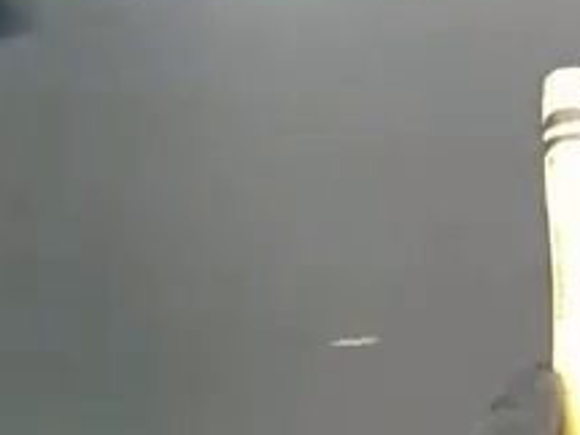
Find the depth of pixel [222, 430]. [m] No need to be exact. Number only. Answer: 0.30
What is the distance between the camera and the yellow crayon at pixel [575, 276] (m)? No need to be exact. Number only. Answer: 0.11
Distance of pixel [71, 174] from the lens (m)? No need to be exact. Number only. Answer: 0.37
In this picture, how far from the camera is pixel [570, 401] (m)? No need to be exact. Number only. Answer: 0.10
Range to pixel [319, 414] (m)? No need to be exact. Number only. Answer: 0.30
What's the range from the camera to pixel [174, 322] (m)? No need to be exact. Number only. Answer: 0.33
